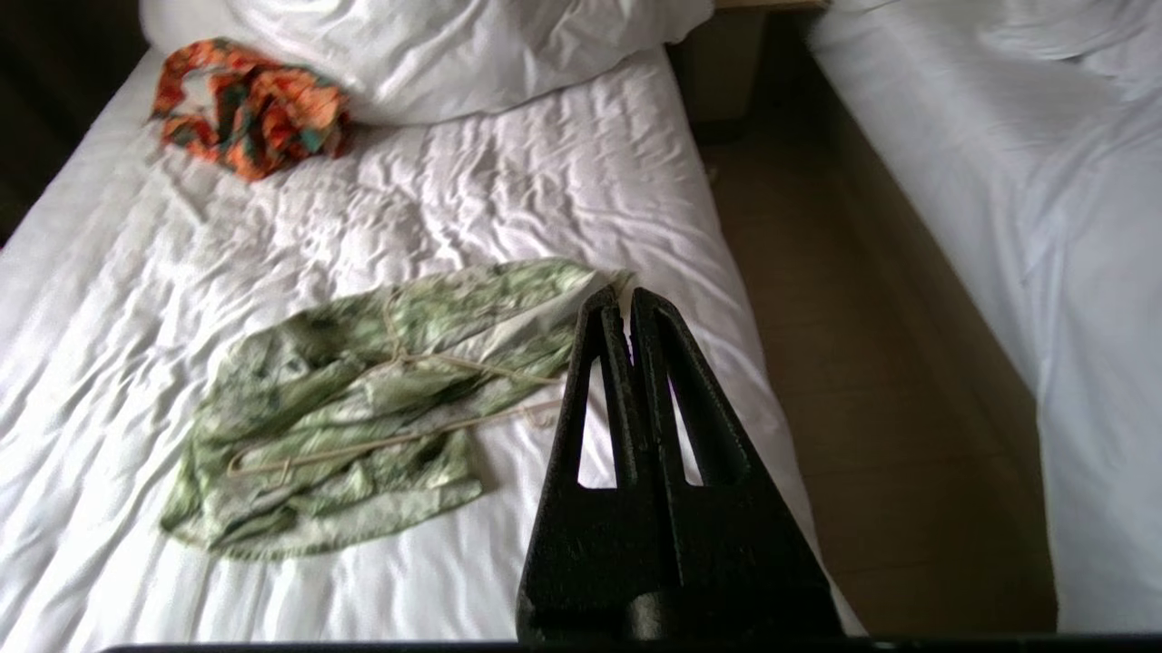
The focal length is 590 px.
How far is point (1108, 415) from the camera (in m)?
0.768
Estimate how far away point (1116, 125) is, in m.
0.922
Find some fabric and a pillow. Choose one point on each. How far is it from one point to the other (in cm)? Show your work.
Fabric: at (251, 112), depth ~ 98.6 cm
Pillow: at (433, 60), depth ~ 102.8 cm
Gap across the image ~ 31.9 cm
Depth gap = 102.8 - 98.6 = 4.2 cm
Straight-line distance = sqrt(gap across the image**2 + depth gap**2) = sqrt(31.9**2 + 4.2**2) = 32.2 cm
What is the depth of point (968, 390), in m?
1.375
